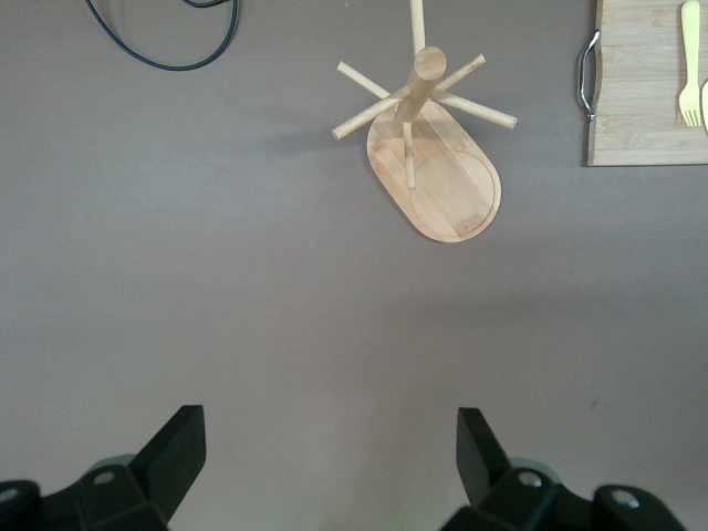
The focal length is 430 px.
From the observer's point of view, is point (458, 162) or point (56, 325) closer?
point (458, 162)

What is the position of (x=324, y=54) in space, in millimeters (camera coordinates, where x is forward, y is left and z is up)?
(586, 45, 296)

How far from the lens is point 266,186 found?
24.15 inches

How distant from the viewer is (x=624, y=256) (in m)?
0.622

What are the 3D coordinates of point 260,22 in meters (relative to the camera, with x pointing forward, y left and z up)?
(0.580, 0.132, 0.338)

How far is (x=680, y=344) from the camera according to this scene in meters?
0.641

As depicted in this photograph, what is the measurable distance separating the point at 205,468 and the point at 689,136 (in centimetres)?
86.5

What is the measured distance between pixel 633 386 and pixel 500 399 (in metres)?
0.204

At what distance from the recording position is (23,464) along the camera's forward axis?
2.240ft

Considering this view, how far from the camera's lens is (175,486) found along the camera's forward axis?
0.130 m

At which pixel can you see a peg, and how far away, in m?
(371, 111), 0.360 m

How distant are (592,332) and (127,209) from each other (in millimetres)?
711

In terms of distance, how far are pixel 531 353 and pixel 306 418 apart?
0.358 metres

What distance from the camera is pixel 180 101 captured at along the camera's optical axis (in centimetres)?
59.7

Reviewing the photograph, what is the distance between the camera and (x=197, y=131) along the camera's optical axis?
23.73 inches

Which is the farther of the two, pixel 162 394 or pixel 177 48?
pixel 162 394

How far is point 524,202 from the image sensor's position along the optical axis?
0.613m
